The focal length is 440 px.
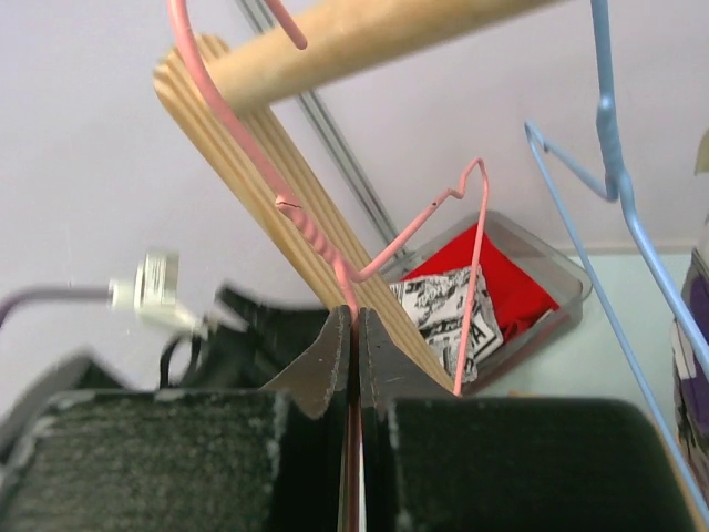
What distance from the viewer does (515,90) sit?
2.052 ft

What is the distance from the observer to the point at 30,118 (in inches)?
19.48

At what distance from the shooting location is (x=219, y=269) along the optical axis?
0.68m

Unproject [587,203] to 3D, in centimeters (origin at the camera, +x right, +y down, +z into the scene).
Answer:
(37.5, -10.8, 70.7)

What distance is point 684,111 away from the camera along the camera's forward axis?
54.6cm

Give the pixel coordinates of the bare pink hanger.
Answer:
(299, 212)

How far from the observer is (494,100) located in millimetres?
652

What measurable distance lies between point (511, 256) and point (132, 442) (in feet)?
2.67

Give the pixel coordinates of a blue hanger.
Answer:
(604, 133)

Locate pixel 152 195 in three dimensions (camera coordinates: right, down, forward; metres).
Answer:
(-0.289, -0.102, 0.600)

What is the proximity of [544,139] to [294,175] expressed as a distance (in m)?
0.52

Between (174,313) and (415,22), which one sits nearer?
(415,22)

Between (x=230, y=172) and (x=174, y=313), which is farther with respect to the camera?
(x=174, y=313)

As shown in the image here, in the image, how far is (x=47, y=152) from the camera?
0.51 metres

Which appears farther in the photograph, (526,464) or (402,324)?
(402,324)

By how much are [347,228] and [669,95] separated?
0.50 metres

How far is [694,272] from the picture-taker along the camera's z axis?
0.27m

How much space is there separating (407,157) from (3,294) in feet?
2.09

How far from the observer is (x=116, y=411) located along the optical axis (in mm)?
33
